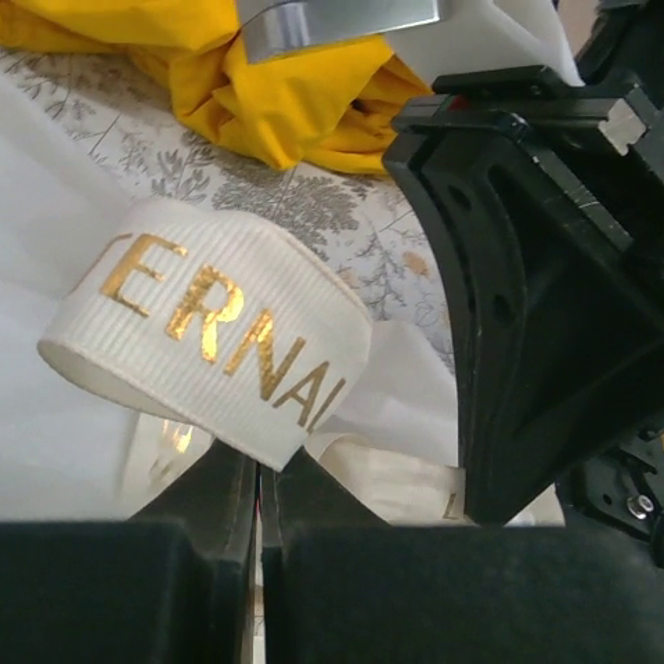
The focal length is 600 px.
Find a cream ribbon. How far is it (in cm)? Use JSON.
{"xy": [210, 328], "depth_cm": 7.3}
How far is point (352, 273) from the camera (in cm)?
38.6
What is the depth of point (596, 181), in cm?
13.8
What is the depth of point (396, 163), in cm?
16.2
